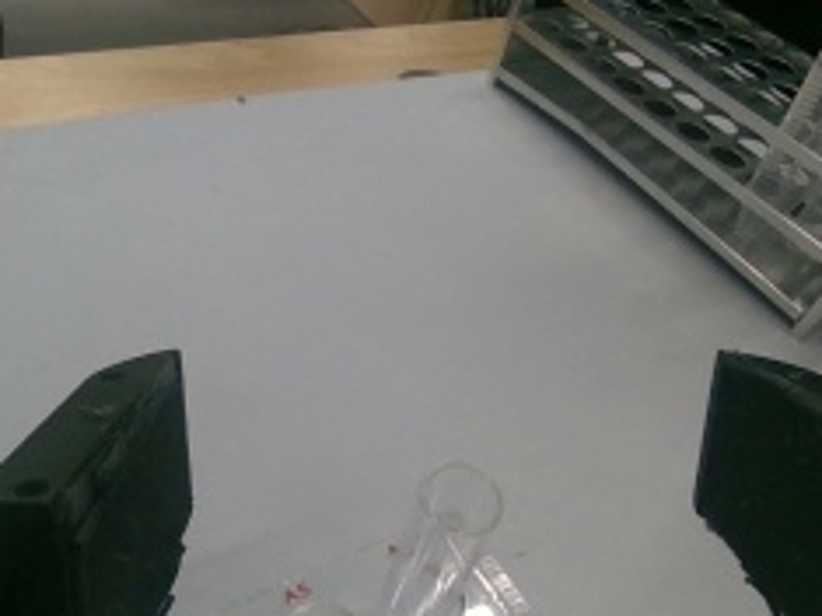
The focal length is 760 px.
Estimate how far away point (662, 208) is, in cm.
41.4
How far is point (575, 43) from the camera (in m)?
0.433
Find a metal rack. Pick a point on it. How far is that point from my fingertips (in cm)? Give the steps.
Where the fingertips would meet: pixel (434, 402), depth ~ 11.2 cm
Metal rack: pixel (596, 64), depth ~ 42.5 cm
Ahead = object depth - fingertip depth = 42.5 - 11.2 = 31.3 cm
Right of the fingertips ~ 11.9 cm
Down from the fingertips ~ -18.4 cm
Total distance = sqrt(ahead**2 + right**2 + down**2) = sqrt(31.3**2 + 11.9**2 + (-18.4)**2) = 38.2 cm
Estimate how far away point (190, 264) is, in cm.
31.5
